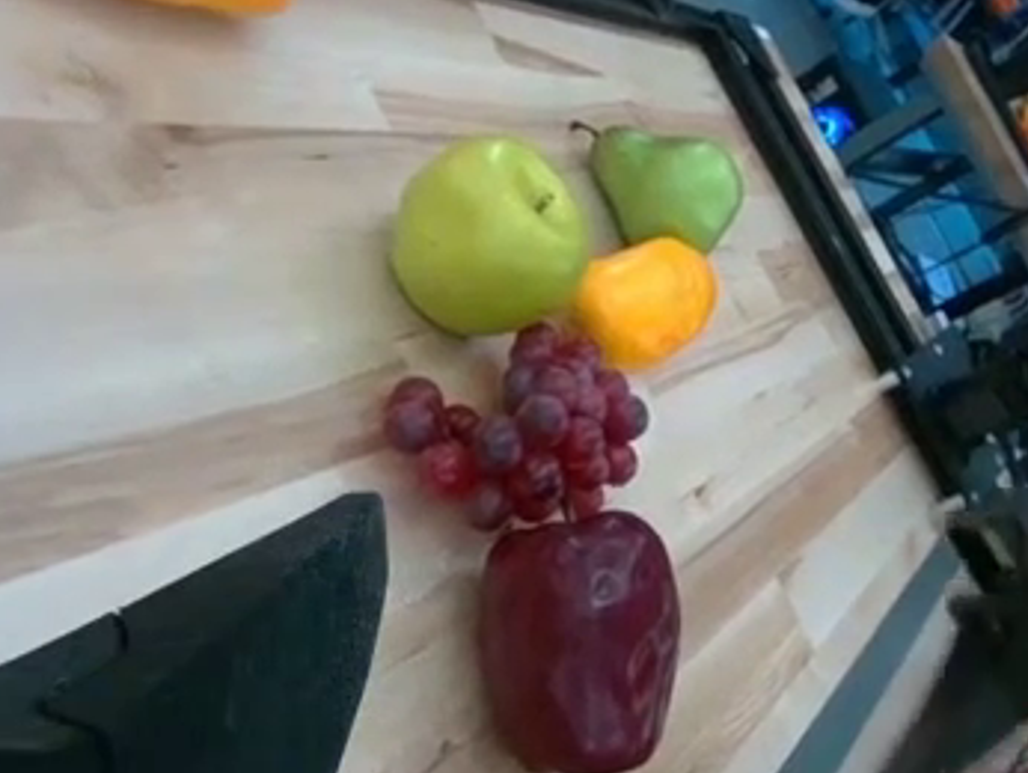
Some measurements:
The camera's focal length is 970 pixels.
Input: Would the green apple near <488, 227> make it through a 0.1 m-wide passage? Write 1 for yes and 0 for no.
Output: 1
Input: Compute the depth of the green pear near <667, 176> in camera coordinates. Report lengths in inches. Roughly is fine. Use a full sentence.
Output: The green pear near <667, 176> appears at a camera distance of 20 in.
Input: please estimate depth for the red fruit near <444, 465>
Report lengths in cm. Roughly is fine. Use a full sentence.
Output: The red fruit near <444, 465> appears at a camera distance of 33 cm.
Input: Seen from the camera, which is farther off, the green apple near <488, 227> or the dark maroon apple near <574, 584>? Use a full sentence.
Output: Of the green apple near <488, 227> and the dark maroon apple near <574, 584>, the one sitting further away is the green apple.
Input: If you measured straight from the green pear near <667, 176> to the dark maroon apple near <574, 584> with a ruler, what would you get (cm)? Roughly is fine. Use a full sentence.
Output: Taking depth into account, the green pear near <667, 176> and the dark maroon apple near <574, 584> are 27 cm apart.
